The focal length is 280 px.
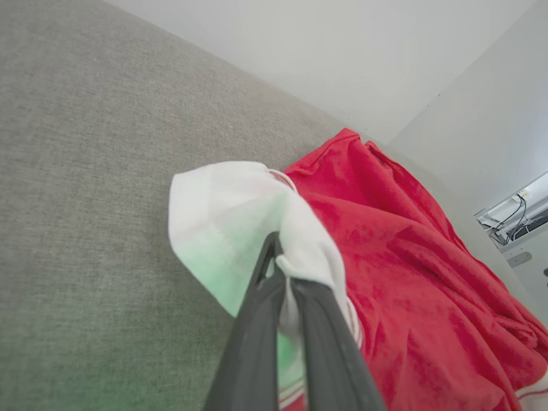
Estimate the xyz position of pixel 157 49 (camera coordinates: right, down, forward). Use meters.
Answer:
(-0.103, -0.138, 0.249)

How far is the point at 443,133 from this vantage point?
85.4 centimetres

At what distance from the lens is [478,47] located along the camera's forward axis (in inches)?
22.96

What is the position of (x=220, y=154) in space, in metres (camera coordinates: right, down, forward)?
(-0.038, -0.036, 0.203)

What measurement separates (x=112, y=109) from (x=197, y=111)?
6.3 cm

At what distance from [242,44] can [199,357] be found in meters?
0.489

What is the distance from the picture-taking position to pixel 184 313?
132mm

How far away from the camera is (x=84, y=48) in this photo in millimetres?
199

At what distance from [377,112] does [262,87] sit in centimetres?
45.0

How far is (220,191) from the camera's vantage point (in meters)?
0.132

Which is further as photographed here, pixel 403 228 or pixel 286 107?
pixel 286 107

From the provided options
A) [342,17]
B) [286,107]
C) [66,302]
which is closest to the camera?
[66,302]

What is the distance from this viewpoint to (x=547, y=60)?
69.3cm

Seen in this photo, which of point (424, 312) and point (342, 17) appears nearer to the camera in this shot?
point (424, 312)

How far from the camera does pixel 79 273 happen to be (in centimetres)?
11.9

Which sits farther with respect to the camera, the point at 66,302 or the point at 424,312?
the point at 424,312

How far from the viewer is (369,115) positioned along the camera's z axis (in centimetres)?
67.0

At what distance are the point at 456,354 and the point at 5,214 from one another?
0.277m

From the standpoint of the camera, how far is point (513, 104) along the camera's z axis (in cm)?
80.7

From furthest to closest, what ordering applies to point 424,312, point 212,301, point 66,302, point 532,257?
point 532,257
point 424,312
point 212,301
point 66,302

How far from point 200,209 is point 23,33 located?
18.0 cm

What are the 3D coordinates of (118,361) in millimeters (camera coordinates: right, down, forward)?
(-60, 60, 111)

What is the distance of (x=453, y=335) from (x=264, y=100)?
0.887ft
